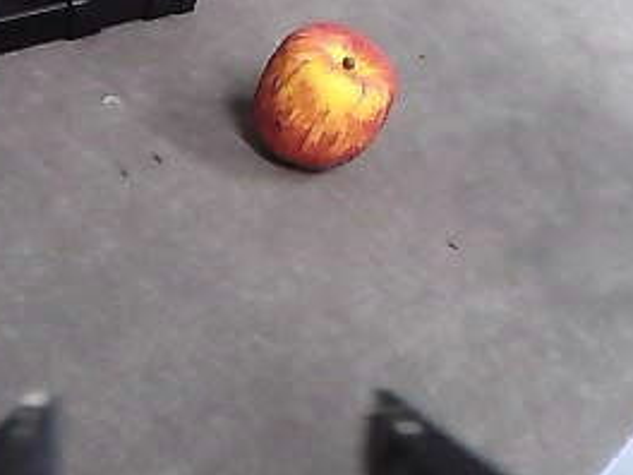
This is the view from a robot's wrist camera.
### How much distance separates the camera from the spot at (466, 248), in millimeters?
601 mm.

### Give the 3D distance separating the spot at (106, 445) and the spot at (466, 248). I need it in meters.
The distance is about 0.257 m.

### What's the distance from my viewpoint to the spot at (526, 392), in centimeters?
Around 53.6 cm.

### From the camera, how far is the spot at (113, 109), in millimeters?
569 mm.

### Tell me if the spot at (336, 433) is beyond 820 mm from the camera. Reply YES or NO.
NO

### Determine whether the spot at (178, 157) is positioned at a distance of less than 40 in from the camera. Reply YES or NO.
YES

